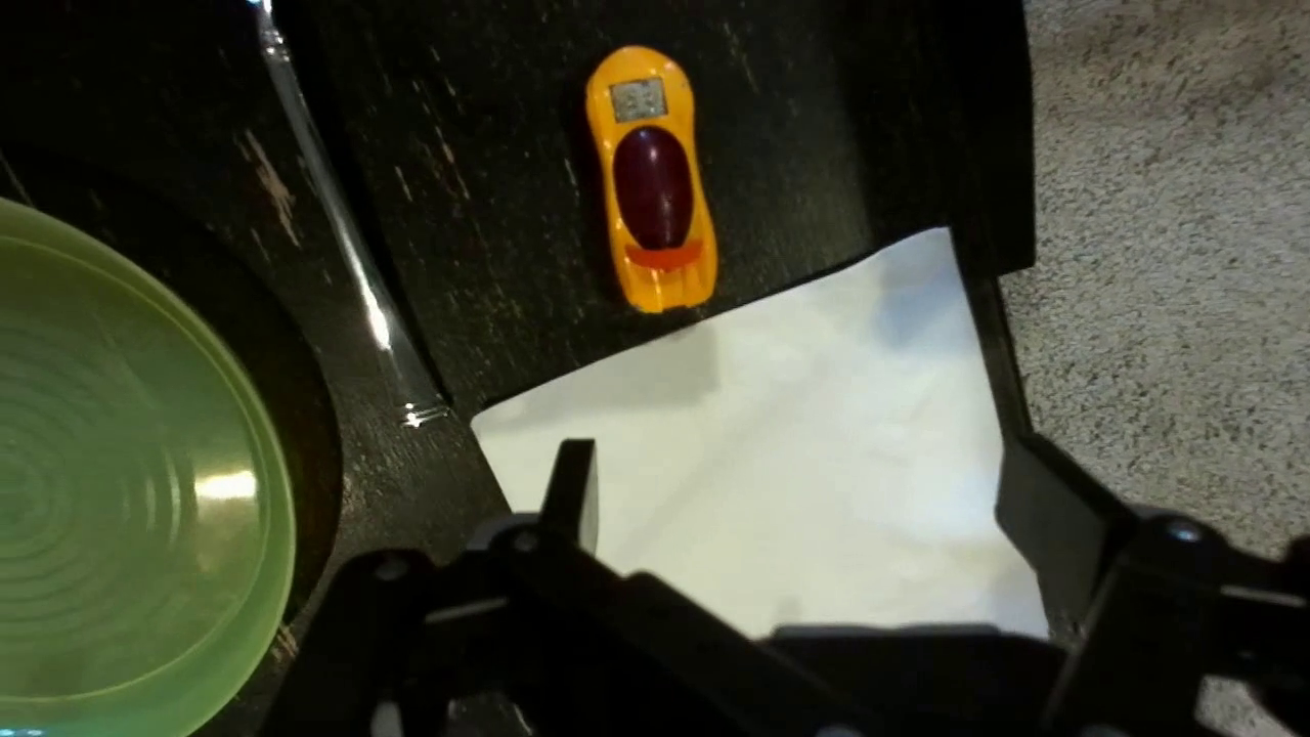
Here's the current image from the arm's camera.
1. If this image were split down the middle into two tiles, which tile would lack the part of the green plate at (83,461), left or right?
a. left b. right
b. right
2. Pulling the green plate at (83,461) toward the side edge of the photo it's closest to: left or right?
a. left b. right
a. left
